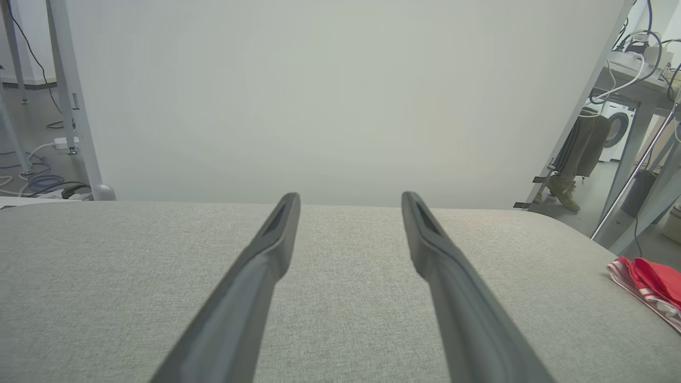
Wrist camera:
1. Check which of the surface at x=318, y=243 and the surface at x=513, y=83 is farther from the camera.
the surface at x=513, y=83
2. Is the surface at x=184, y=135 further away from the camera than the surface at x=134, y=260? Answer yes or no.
yes
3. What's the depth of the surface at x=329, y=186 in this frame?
about 698 mm
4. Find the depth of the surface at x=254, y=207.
about 431 mm
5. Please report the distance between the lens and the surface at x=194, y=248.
about 308 mm
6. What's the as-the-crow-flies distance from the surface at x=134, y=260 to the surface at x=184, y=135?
about 386 mm
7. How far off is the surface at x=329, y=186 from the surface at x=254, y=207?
about 292 mm
